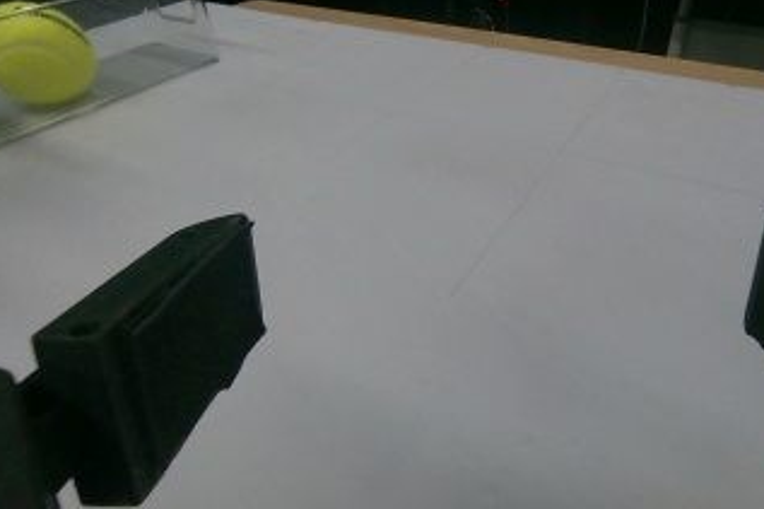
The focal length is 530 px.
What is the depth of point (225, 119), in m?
0.350
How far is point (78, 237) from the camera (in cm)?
24.9
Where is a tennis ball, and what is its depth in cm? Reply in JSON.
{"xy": [32, 51], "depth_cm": 33.0}
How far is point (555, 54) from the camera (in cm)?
47.3
